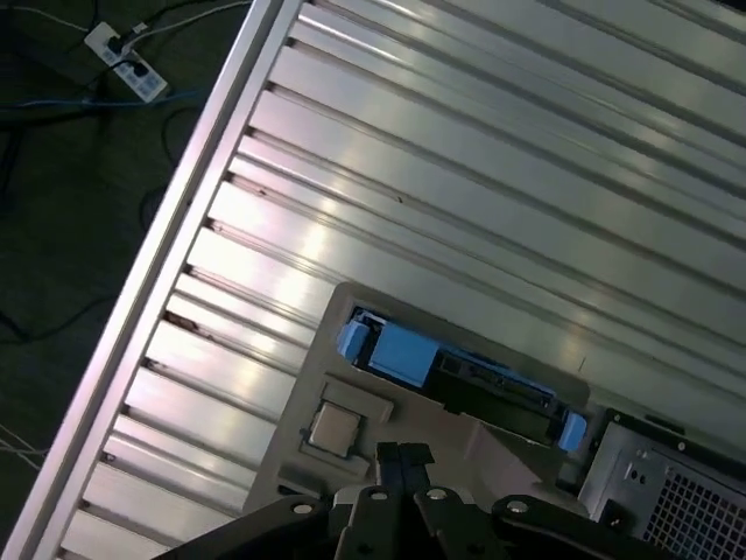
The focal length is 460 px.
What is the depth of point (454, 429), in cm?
35.7
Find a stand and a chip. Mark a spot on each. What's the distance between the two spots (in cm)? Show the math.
Stand: at (291, 460), depth ≈ 35.0 cm
Chip: at (335, 428), depth ≈ 34.6 cm
Difference across the image ≈ 4.2 cm
Depth difference = 35.0 - 34.6 = 0.4 cm
Total distance = √(difference across the image² + depth difference²) = √(4.2² + 0.4²) = 4.2 cm
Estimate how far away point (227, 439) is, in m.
0.36
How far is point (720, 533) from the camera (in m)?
0.25
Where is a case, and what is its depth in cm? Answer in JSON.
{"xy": [666, 491], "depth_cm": 30.1}
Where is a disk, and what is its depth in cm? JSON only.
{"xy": [466, 376], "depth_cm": 21.1}
